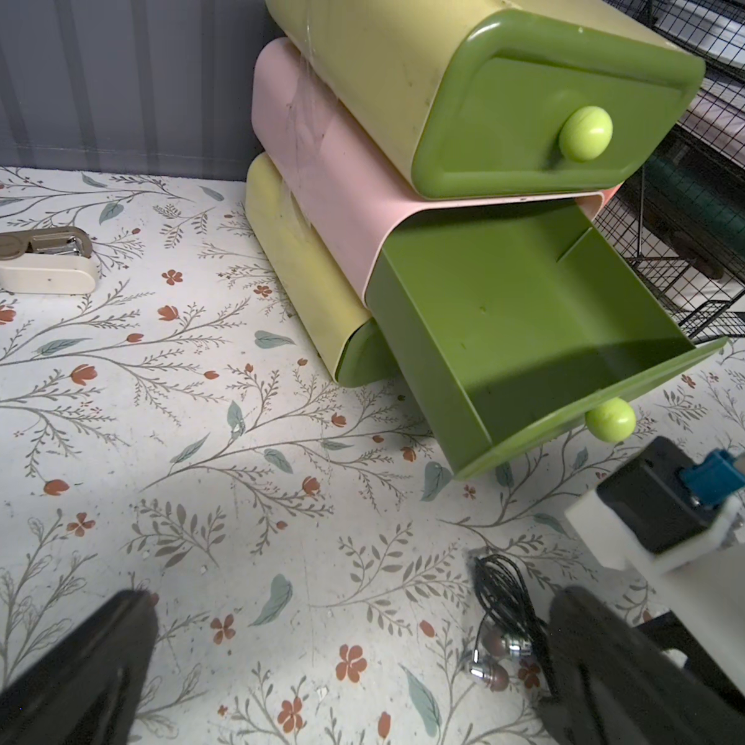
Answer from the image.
- the top drawer at 529,97 depth along approach from the jaw tips: 161 millimetres
- shift to point the fingers at the top drawer at 529,97: right by 84 millimetres, up by 107 millimetres
